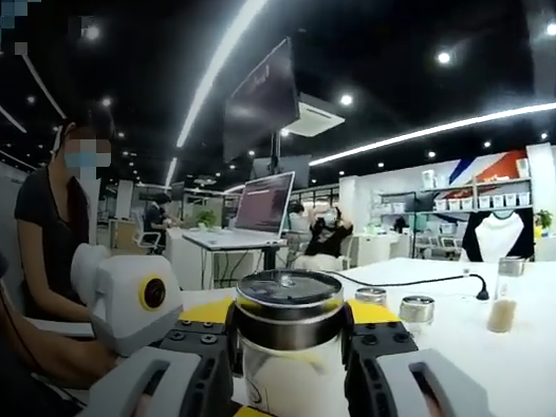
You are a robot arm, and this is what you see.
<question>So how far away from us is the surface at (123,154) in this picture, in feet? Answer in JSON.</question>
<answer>{"answer_ft": 17}</answer>
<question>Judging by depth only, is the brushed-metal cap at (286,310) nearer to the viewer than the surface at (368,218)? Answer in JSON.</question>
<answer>{"answer": true}</answer>
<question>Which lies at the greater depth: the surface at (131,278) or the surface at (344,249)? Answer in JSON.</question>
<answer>{"answer": "surface at (344,249)"}</answer>
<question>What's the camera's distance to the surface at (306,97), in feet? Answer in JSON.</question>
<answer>{"answer_ft": 9}</answer>
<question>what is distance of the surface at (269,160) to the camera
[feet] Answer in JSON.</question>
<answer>{"answer_ft": 7}</answer>
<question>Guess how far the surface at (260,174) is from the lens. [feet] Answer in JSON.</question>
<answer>{"answer_ft": 7}</answer>
